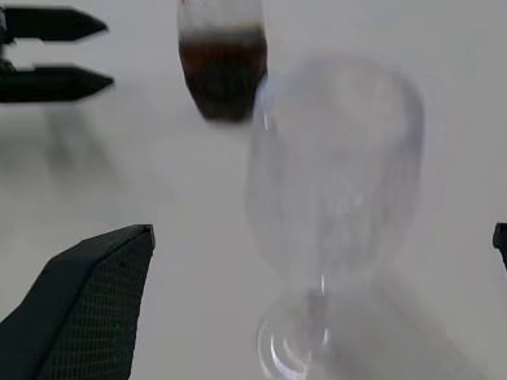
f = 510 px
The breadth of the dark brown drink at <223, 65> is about 6 centimeters.
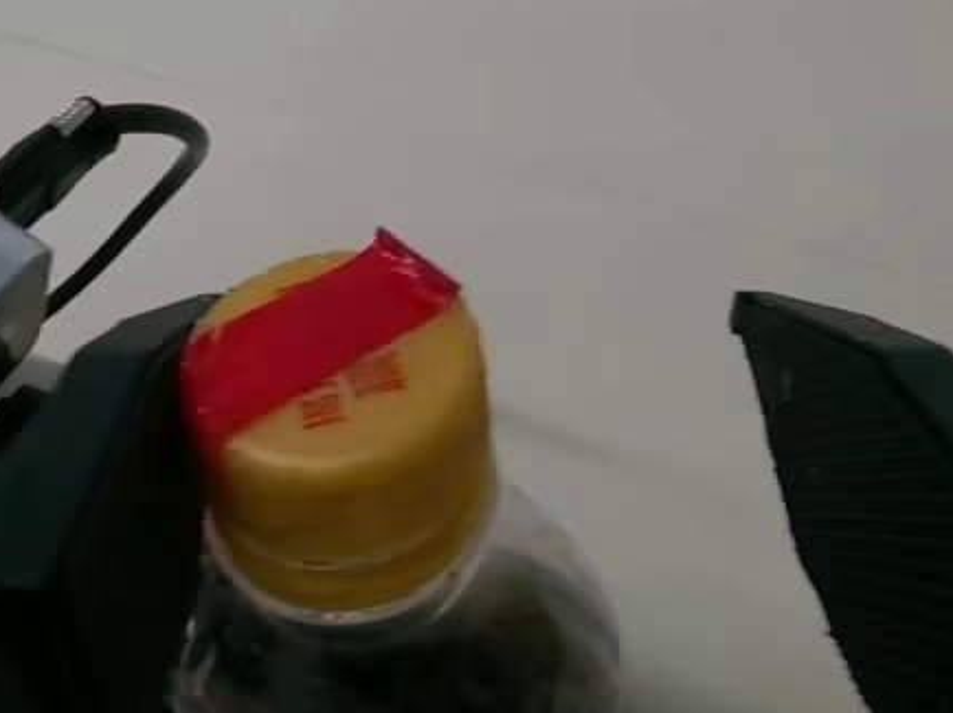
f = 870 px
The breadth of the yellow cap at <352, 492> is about 3 centimeters.
